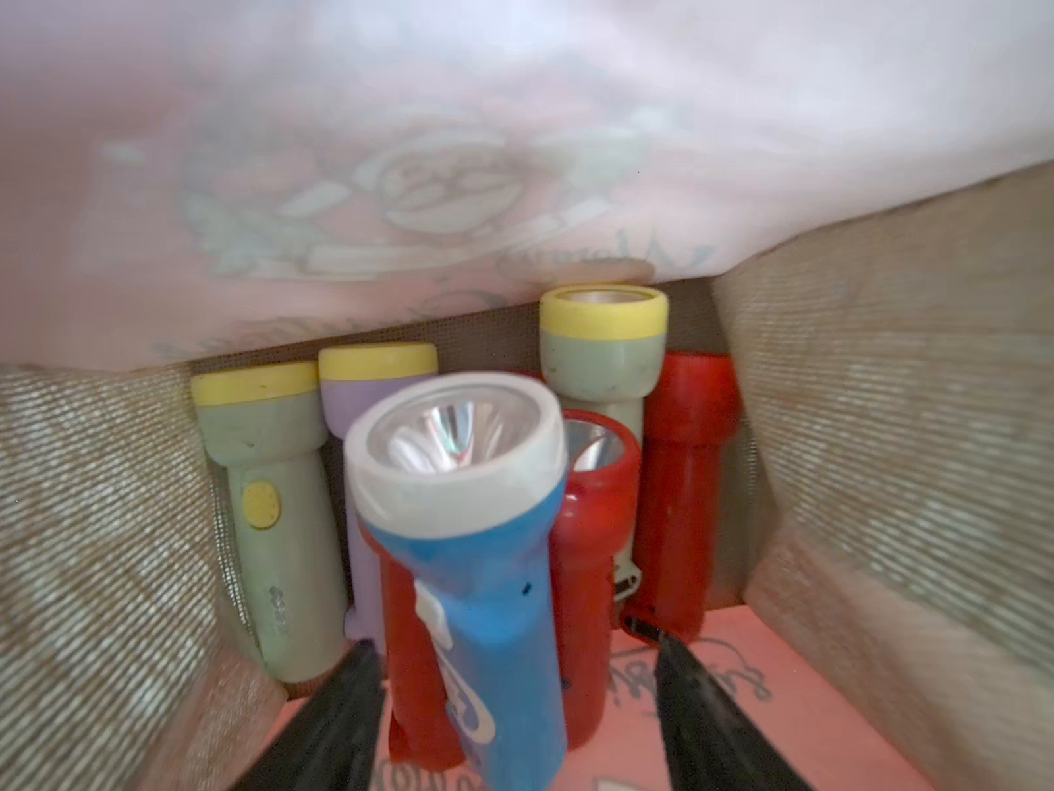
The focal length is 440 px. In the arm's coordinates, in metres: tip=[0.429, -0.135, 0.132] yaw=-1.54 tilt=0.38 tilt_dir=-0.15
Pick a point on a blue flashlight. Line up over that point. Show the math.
Blue flashlight: pixel (481, 581)
Going straight down, the gripper lands at: (513, 618)
Gap right in the image ≈ -0.008 m
Gap up in the image ≈ 0.014 m
Image right, in the arm's axes = (cos(yaw), sin(yaw)) = (cos(-1.54), sin(-1.54)) = (0.031, -1.000)
Image up, in the arm's axes = (-sin(yaw), cos(yaw)) = (1.000, 0.031)
Move = gap right × image right + gap up × image up = -0.008 × (0.031, -1.000) + 0.014 × (1.000, 0.031) = (0.014, 0.008) m
New position = tip + move = (0.429, -0.135) + (0.014, 0.008) = (0.443, -0.127) m
Length of the move = √(0.014² + 0.008²) = 0.016 m
Lined up to begin with (within 0.02 m)? 0.016 < 0.02, so yes
